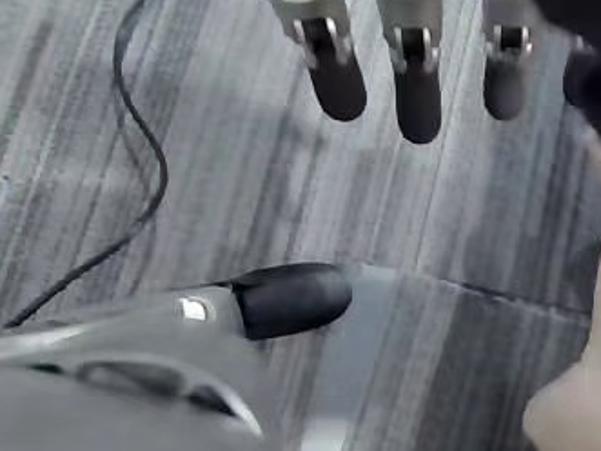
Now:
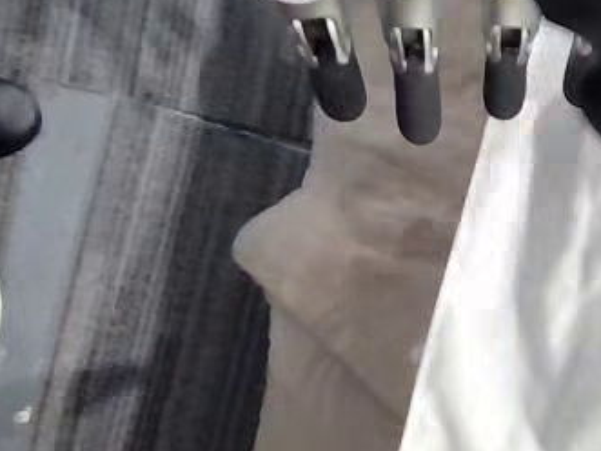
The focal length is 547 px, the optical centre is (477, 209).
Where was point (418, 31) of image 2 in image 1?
on the gripper
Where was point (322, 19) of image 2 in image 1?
on the gripper
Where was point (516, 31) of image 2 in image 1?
on the gripper
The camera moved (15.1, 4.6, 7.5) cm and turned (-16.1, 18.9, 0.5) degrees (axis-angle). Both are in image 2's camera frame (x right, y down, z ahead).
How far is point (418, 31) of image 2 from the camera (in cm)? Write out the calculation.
Match in image 1: it moves with the camera, so can't triangulate
Depth by eye ≈ 14.9 cm
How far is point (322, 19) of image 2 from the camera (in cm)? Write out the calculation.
Match in image 1: it moves with the camera, so can't triangulate
Depth by eye ≈ 13.7 cm
